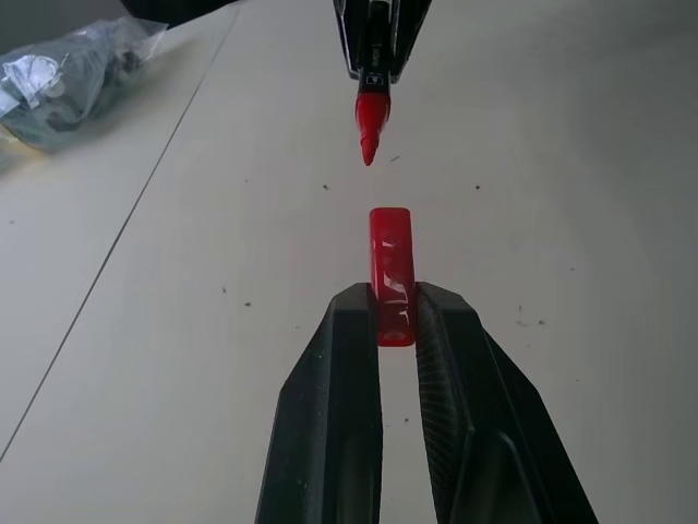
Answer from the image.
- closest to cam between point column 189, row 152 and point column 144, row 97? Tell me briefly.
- The nearer one is point column 189, row 152.
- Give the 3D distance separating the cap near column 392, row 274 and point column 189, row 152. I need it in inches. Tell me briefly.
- Somewhere around 10.6 in.
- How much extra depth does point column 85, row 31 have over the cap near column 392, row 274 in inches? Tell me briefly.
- 12.8 in behind.
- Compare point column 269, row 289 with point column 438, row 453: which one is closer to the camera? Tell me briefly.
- Should be point column 438, row 453.
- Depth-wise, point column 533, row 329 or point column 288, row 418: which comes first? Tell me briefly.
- Point column 288, row 418 is nearer.
